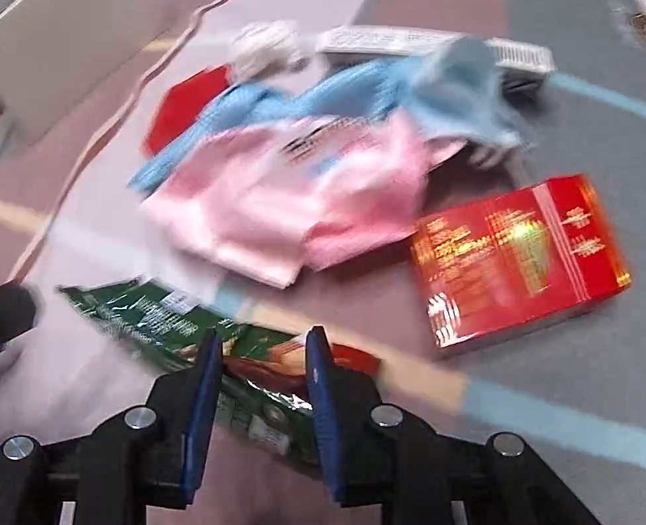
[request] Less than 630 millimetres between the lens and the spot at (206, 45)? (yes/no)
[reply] yes
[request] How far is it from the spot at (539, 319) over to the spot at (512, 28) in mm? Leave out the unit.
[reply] 234
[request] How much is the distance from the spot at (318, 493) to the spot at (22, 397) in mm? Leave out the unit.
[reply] 172
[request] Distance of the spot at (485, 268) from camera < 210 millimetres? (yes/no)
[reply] yes
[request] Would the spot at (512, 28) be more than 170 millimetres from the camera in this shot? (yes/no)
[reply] yes
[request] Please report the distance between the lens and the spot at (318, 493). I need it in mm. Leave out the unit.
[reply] 141
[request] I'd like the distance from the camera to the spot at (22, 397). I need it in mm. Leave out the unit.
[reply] 176
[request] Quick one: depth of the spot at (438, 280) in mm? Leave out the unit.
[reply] 150
